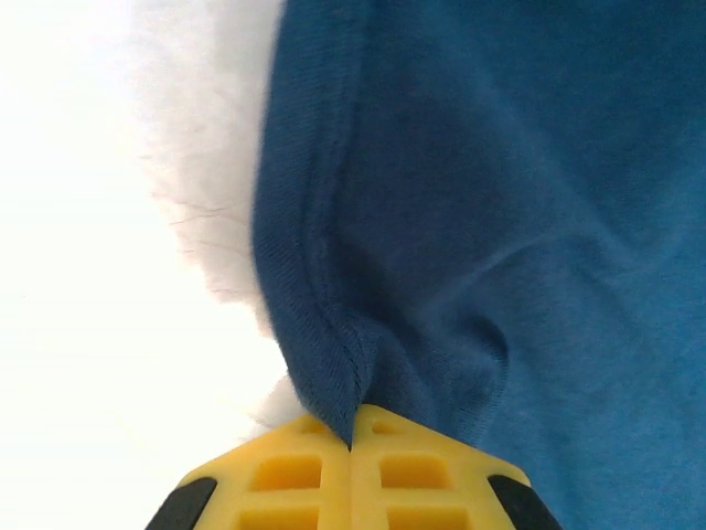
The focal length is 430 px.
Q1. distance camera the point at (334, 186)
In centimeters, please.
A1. ~8.3cm

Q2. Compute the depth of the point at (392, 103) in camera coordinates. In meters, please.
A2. ~0.080m

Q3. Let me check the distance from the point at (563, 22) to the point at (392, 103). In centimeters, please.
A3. ~3.4cm

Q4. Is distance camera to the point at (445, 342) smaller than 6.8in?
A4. yes

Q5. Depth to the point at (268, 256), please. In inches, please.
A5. ~3.3in

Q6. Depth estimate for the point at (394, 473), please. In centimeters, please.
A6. ~7.1cm

